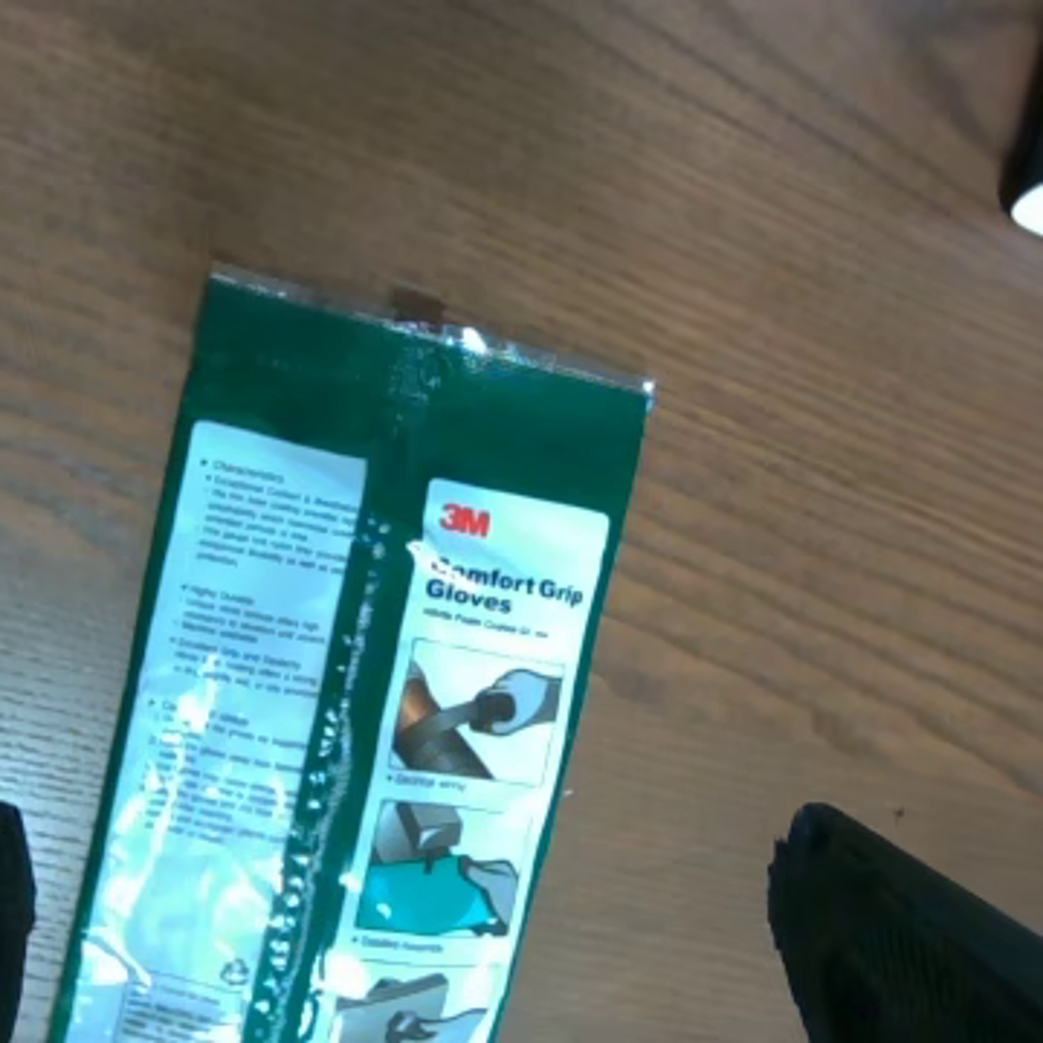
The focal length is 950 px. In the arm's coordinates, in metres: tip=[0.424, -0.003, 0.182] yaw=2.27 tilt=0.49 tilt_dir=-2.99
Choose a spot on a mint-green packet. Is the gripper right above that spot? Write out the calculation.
Mint-green packet: pixel (404, 462)
Spot straight below the gripper: (231, 613)
Gap right in the picture ~ 0.050 m
Gap up in the picture ~ 0.044 m
Picture right, in the arm's axes = (cos(yaw), sin(yaw)) = (cos(2.27), sin(2.27)) = (-0.644, 0.765)
Picture up, in the arm's axes = (-sin(yaw), cos(yaw)) = (-0.765, -0.644)
Move = gap right * picture right + gap up * picture up = 0.050 * (-0.644, 0.765) + 0.044 * (-0.765, -0.644) = (-0.066, 0.010) m
Target = tip + move = (0.424, -0.003) + (-0.066, 0.010) = (0.358, 0.007) m
Distance to move = sqrt((-0.066)**2 + 0.010**2) = 0.067 m
Lined up (within 0.02 m)? 0.067 >= 0.02, so no
